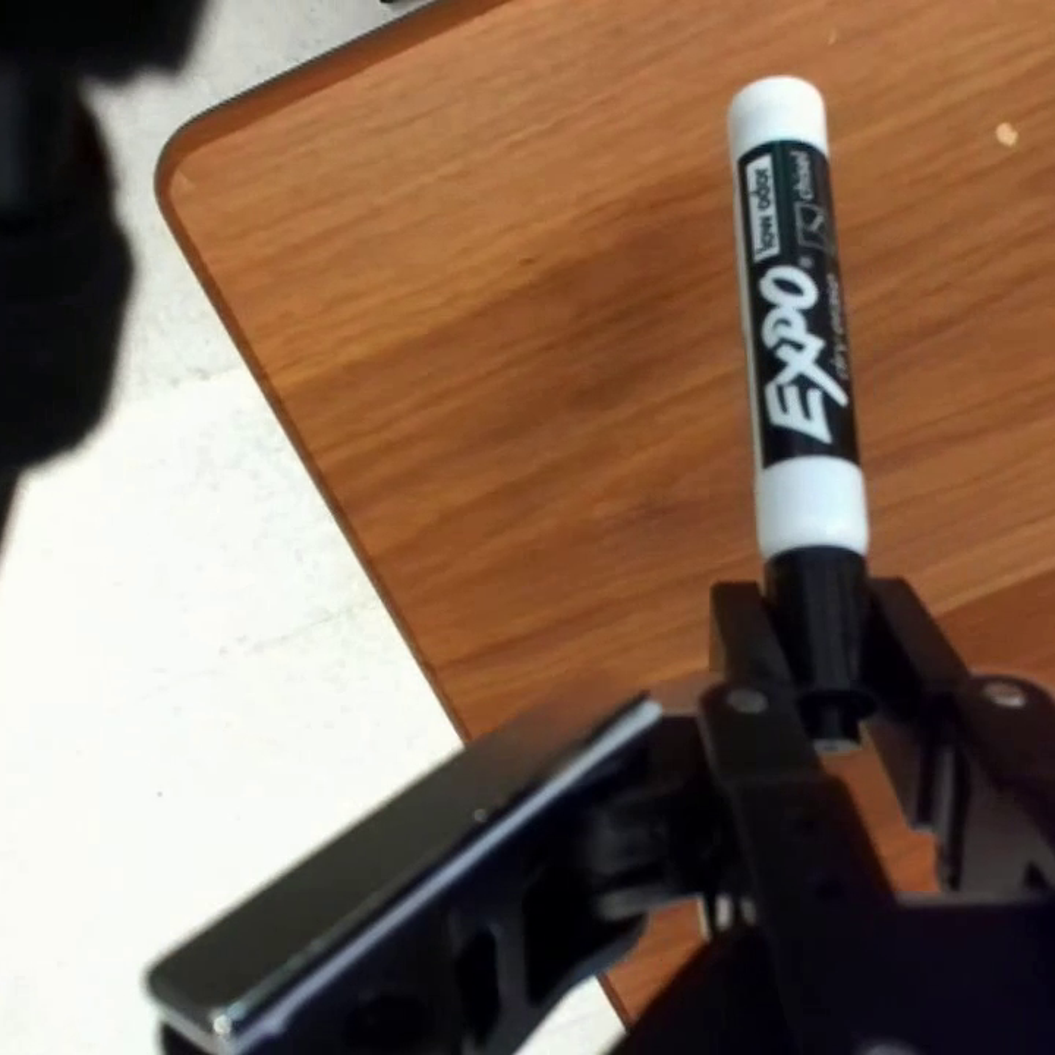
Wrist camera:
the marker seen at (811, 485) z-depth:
16 centimeters.
